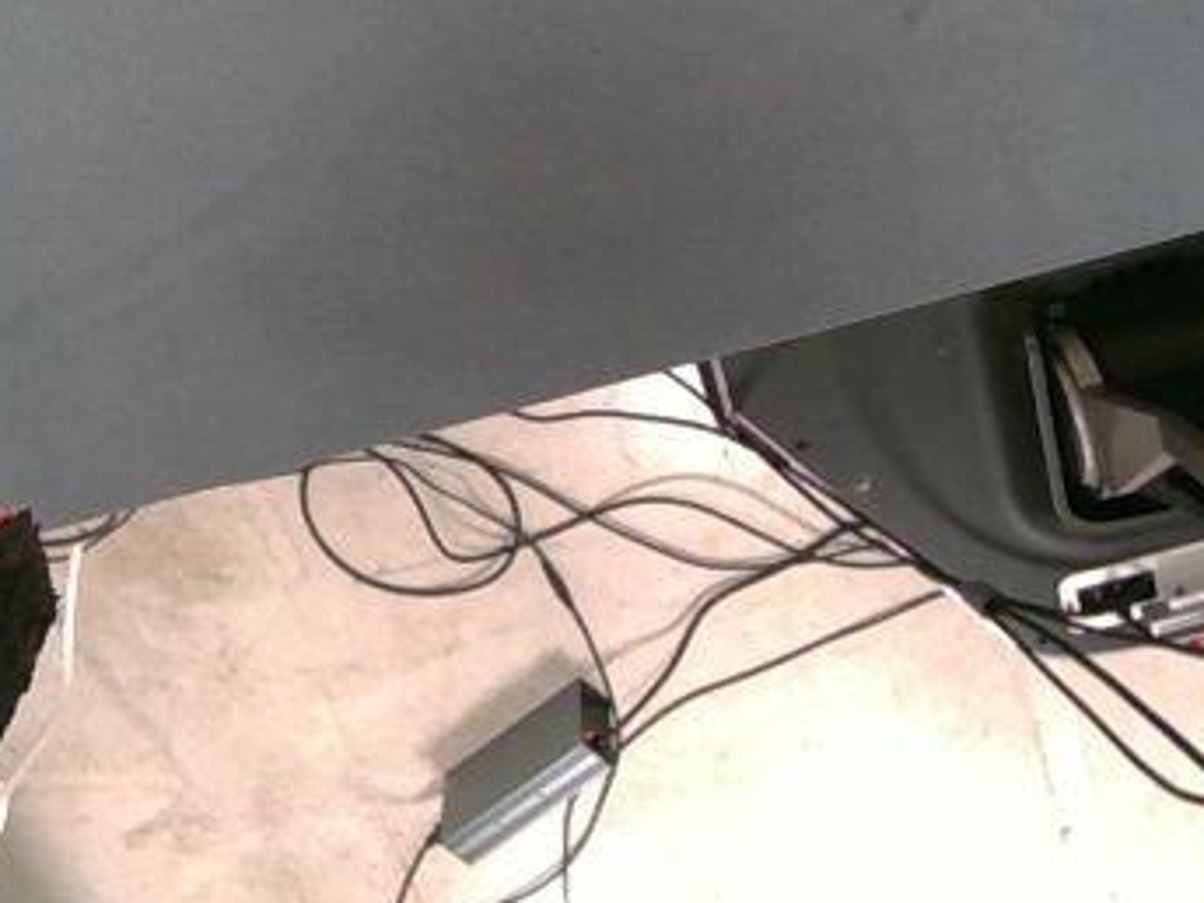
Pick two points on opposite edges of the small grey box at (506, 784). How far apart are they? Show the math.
Physical size ≈ 26.5 cm
Opposite edges: (438, 836), (606, 710)
Size in pixels = √((606 - 438)² + (836 - 710)²) = 210 px
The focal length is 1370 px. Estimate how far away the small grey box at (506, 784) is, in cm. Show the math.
Distance from the camera = focal length · physical size / size in pixels = 1370 · 26.5 / 210 = 172.9 cm
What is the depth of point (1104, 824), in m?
1.763
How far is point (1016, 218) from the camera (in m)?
0.310
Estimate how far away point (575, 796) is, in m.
1.674
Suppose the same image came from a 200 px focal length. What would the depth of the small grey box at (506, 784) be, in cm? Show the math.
Distance from the camera = focal length · physical size / size in pixels = 200 · 26.5 / 210 = 25.2 cm
